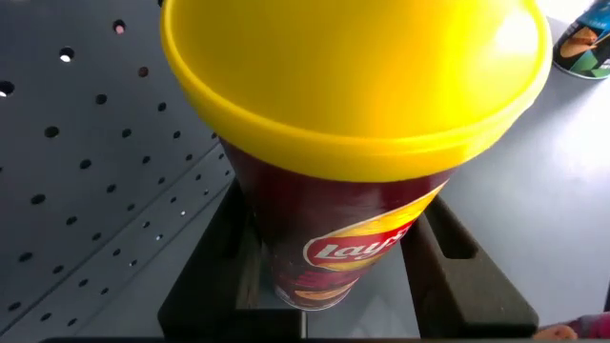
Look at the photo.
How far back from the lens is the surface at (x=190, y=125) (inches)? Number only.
8.6
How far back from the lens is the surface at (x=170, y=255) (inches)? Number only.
9.7
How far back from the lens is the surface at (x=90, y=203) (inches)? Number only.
7.4
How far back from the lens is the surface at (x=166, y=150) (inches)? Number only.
8.3
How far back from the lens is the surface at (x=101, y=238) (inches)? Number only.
8.1
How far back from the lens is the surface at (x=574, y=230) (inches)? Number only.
9.6
